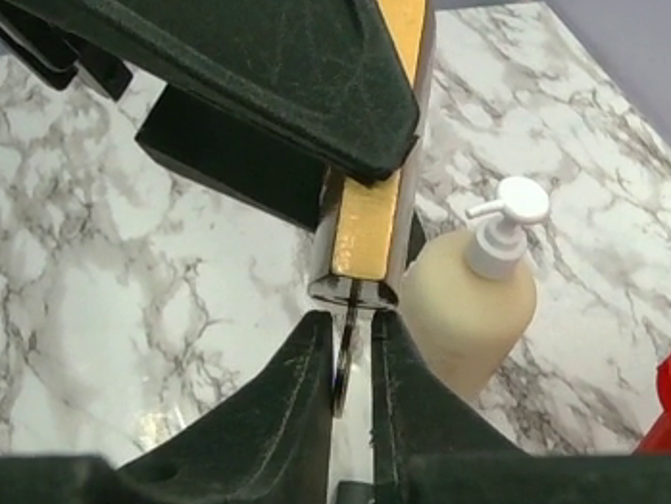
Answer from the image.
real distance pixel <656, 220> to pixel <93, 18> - 25.4 in
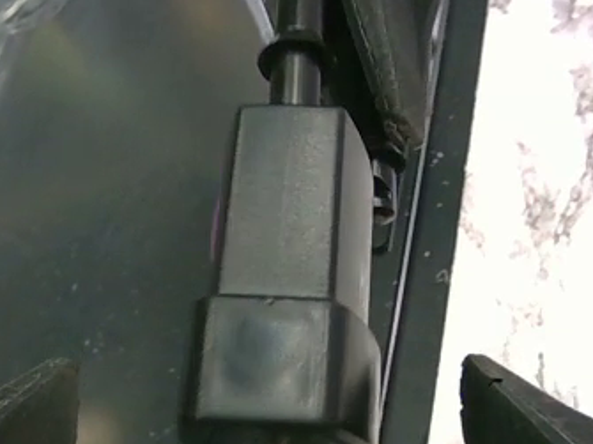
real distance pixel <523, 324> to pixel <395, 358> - 3.6 in
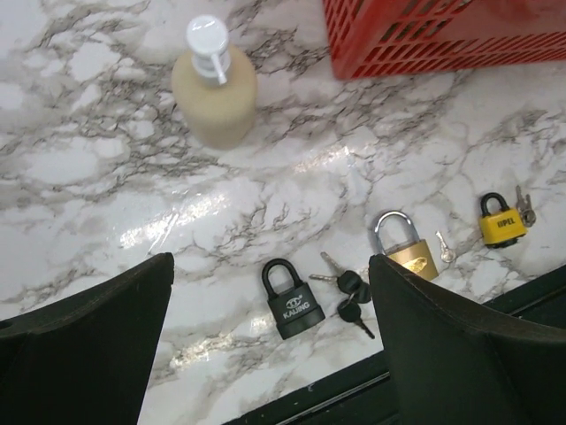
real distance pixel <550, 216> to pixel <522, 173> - 2.8 in
